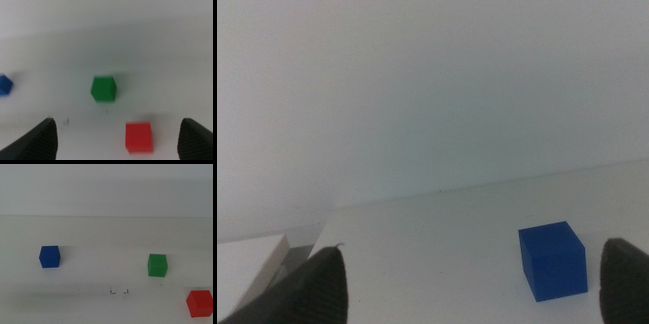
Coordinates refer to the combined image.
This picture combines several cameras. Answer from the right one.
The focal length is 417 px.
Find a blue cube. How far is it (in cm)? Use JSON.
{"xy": [554, 261], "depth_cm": 37.5}
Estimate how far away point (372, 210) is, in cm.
63.6
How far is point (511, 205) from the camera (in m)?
0.577
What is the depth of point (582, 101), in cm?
60.8
